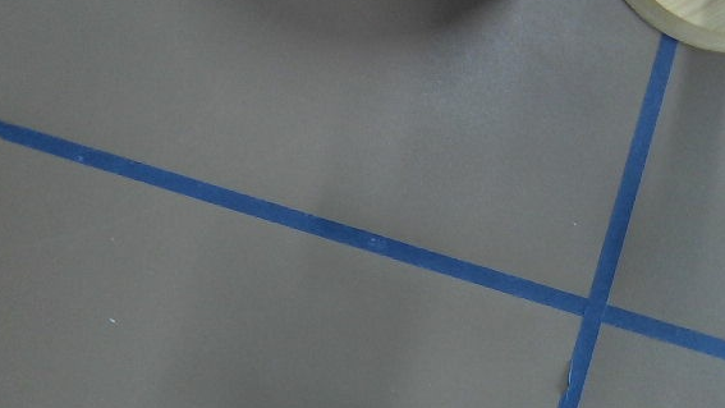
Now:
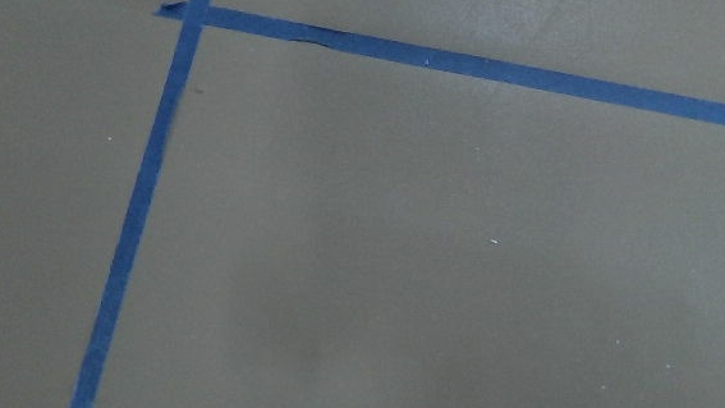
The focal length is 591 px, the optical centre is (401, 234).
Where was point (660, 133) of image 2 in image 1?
[267, 241]
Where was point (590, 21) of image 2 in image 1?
[225, 136]
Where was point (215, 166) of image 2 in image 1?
out of view
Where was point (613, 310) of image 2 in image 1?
[202, 388]
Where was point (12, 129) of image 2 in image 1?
out of view
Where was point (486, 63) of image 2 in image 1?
[130, 165]
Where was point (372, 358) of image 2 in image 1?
out of view
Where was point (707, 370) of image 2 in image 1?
out of view
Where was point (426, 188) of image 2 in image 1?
[63, 269]
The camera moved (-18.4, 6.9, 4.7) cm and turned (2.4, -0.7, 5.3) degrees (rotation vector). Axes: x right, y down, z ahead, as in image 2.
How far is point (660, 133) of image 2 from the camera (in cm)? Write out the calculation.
In image 1: (267, 241)
Lens distortion: small
Corrected for the turn = (267, 241) rotated by (-2.4, 0.7, -5.3) degrees = (277, 278)
Disparity in x = 277 - 660 = -383 px
Pixels from centre = 277 - 401 = -124 px
Depth = (focal length * move right - pixels from centre * move ahead) / disparity = (591 * (-18.4) - (-124) * 4.7) / (-383) = (-10874.4 - (-582.8)) / (-383) = -10291.6 / (-383) = 26.9 cm
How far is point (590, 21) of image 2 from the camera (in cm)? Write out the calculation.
In image 1: (225, 136)
Lens distortion: small
Corrected for the turn = (225, 136) rotated by (-2.4, 0.7, -5.3) degrees = (227, 178)
Disparity in x = 227 - 590 = -363 px
Pixels from centre = 227 - 401 = -174 px
Depth = (focal length * move right - pixels from centre * move ahead) / disparity = (591 * (-18.4) - (-174) * 4.7) / (-363) = (-10874.4 - (-817.8)) / (-363) = -10056.6 / (-363) = 27.7 cm
